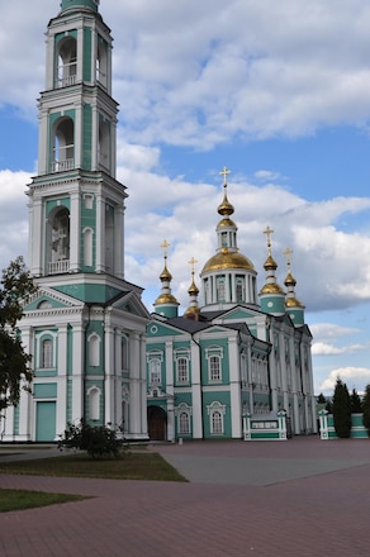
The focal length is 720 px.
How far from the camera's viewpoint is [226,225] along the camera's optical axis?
69302 mm

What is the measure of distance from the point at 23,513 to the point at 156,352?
44.1 m

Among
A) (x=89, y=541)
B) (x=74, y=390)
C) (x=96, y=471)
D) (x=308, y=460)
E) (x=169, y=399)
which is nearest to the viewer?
(x=89, y=541)

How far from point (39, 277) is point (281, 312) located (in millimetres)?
33796

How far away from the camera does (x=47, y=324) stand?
129 ft

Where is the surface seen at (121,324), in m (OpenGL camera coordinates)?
(-3.57, -2.57, -40.10)

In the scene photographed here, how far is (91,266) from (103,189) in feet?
14.9

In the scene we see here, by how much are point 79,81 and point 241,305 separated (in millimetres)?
27714

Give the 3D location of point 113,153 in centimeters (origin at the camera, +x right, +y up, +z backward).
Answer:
(-438, 764, -4345)

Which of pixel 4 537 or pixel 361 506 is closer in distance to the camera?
pixel 4 537

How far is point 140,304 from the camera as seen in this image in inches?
1683

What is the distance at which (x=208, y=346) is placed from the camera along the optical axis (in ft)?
178

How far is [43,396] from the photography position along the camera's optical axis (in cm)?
3868

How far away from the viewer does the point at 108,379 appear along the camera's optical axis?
38741 mm

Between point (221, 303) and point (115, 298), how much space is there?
2757cm

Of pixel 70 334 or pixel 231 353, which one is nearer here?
pixel 70 334

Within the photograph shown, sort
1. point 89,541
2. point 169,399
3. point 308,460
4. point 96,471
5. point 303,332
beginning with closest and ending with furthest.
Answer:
point 89,541
point 96,471
point 308,460
point 169,399
point 303,332

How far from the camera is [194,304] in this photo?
70.2 meters

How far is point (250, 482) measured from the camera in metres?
16.7

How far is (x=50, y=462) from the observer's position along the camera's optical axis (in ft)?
81.6

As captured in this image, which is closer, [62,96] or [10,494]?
[10,494]

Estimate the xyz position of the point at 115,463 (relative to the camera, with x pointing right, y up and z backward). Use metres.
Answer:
(-2.26, -6.03, -23.68)

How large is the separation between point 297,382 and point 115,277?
3413 centimetres
